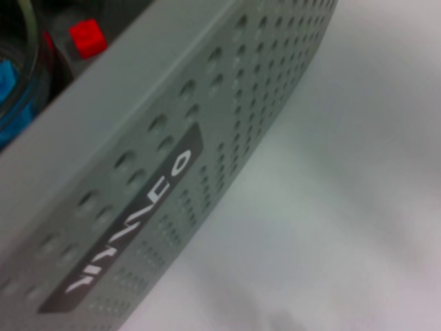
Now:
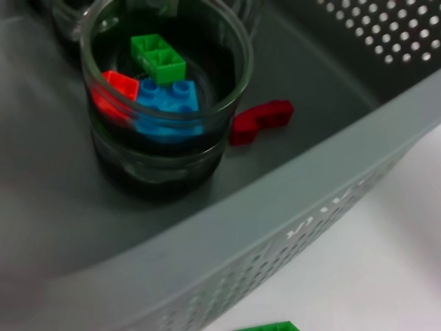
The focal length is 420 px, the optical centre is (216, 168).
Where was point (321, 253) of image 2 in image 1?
[240, 199]
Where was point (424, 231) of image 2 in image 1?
[358, 133]
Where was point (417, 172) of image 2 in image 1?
[343, 60]
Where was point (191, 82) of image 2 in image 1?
[5, 62]
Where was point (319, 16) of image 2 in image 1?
out of view
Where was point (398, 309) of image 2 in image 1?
[335, 236]
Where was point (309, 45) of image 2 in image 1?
out of view
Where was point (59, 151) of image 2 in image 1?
out of view
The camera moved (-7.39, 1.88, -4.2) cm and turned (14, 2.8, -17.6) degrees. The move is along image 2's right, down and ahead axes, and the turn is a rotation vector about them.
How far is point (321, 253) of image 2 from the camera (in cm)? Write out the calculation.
Same point in image 1: (240, 199)
Lens distortion: small
Without the rotation = (240, 199) rotated by (-14, -2.8, 17.6) degrees = (193, 308)
Parallax in x = 193 - 321 = -128 px
Pixels from centre = 193 - 216 = -23 px
Depth = (focal length * move right - pixels from centre * move ahead) / parallax = (420 * (-7.39) - (-23) * (-4.2)) / (-128) = (-3103.8 - 96.6) / (-128) = -3200.4 / (-128) = 25.0 cm
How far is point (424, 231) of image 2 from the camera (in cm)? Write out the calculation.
Same point in image 1: (358, 133)
Lens distortion: small
Without the rotation = (358, 133) rotated by (-14, -2.8, 17.6) degrees = (327, 277)
Parallax in x = 327 - 424 = -97 px
Pixels from centre = 327 - 216 = 111 px
Depth = (focal length * move right - pixels from centre * move ahead) / parallax = (420 * (-7.39) - 111 * (-4.2)) / (-97) = (-3103.8 - (-466.2)) / (-97) = -2637.6 / (-97) = 27.2 cm
